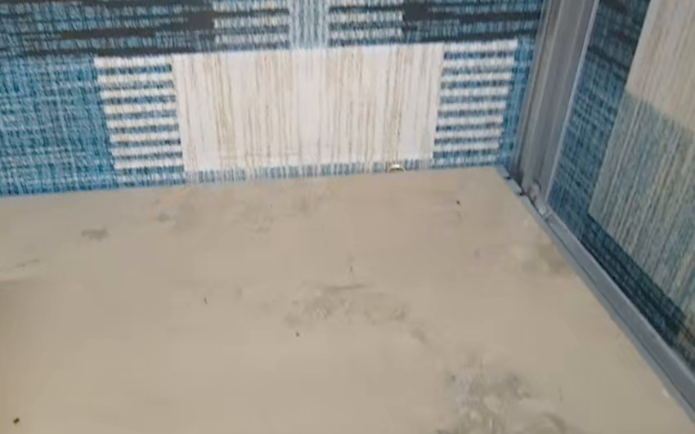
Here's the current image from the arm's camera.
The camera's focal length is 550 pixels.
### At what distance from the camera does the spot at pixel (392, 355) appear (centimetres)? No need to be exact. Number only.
35

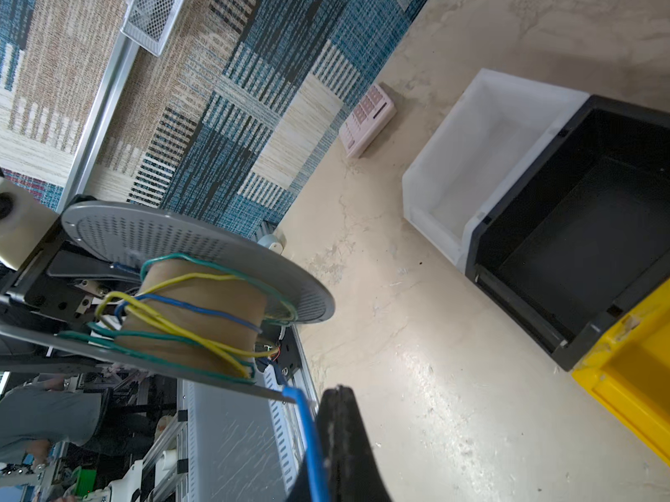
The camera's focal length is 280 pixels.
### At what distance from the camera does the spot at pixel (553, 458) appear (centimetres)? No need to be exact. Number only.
25

